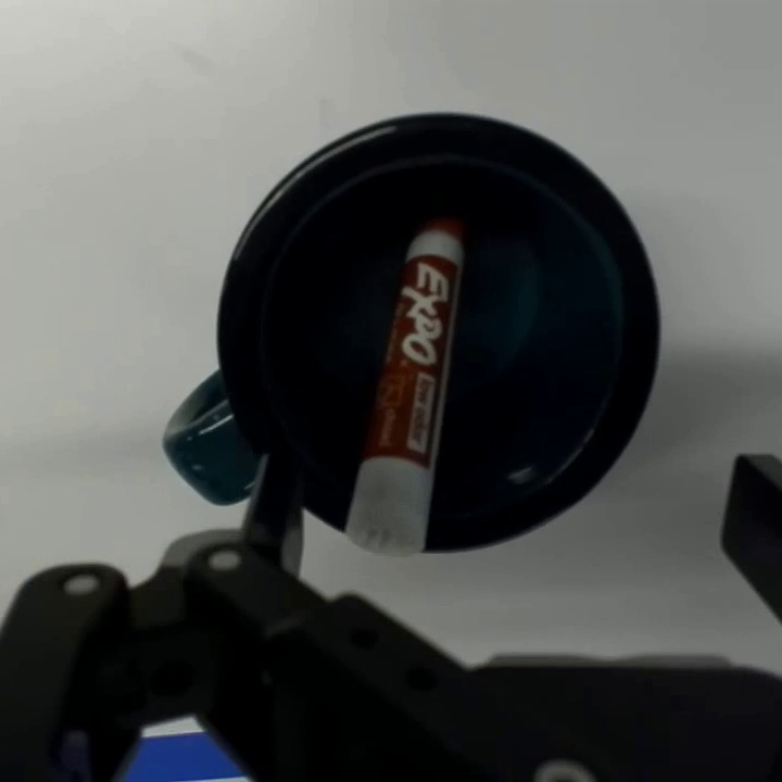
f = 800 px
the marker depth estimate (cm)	19.5
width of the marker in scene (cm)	1.6
